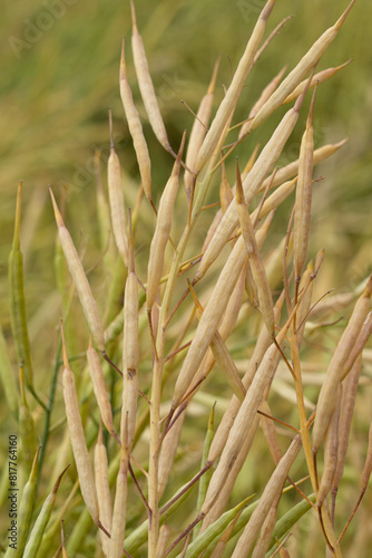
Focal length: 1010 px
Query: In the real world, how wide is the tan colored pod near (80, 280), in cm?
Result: Looks like 0.4 centimetres.
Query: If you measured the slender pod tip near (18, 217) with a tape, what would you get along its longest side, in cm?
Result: 2.2 centimetres end to end.
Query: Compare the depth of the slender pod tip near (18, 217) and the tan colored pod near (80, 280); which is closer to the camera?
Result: Looks like the tan colored pod.
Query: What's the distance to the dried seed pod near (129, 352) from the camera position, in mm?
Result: 251 millimetres, roughly.
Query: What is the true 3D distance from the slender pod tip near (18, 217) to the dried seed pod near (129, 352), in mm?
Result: Estimated: 85 millimetres.
